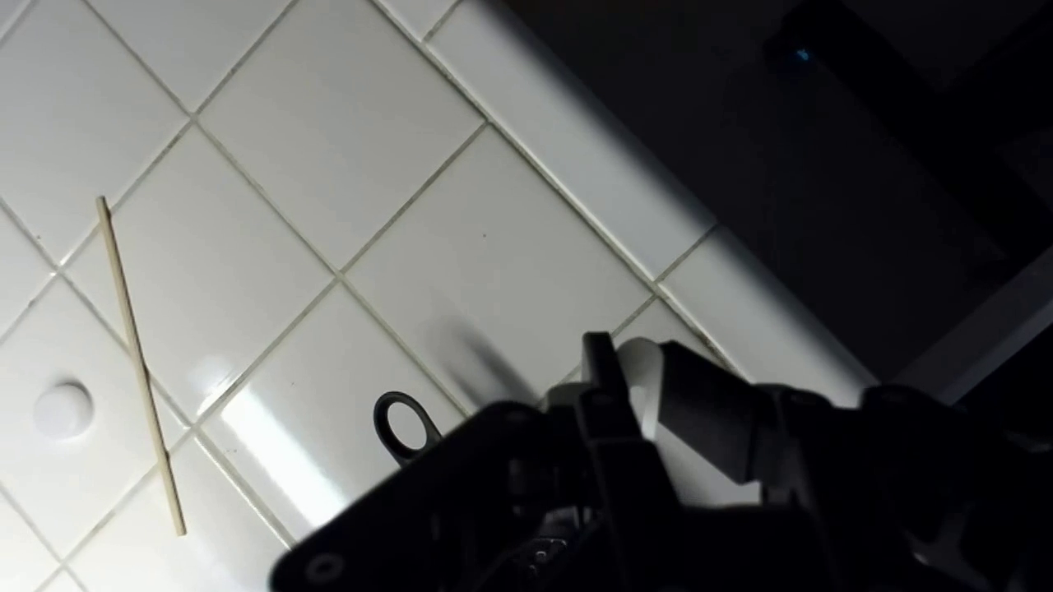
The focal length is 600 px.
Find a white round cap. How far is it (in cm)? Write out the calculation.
Pixel: (64, 409)
Edges: (52, 387), (74, 437)
Apparent size = sqrt((74 - 52)^2 + (437 - 387)^2) = 55 px
Real size: about 2.9 cm
Distance = focal length * real size / apparent size = 600 * 2.9 / 55 = 31.6 cm
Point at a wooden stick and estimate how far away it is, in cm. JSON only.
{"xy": [137, 353], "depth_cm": 31.5}
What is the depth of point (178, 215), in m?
0.310
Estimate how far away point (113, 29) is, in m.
0.314
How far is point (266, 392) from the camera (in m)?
0.304
